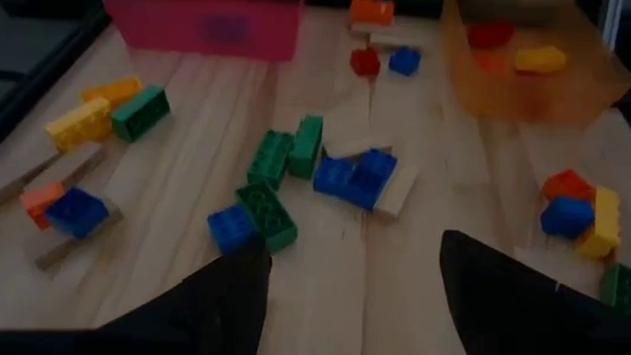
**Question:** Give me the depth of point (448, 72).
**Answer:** Roughly 53.9 cm

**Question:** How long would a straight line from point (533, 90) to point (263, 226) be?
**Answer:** Roughly 34.7 cm

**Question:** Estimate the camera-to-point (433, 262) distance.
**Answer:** Roughly 34.3 cm

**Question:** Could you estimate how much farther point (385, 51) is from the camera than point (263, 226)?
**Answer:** Roughly 22.2 cm

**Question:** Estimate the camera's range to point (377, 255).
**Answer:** Roughly 34.6 cm

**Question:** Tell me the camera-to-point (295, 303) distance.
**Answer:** Roughly 31.3 cm

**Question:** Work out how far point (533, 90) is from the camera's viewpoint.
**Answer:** Roughly 44.5 cm

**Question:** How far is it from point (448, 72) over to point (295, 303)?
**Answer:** Roughly 39.1 cm

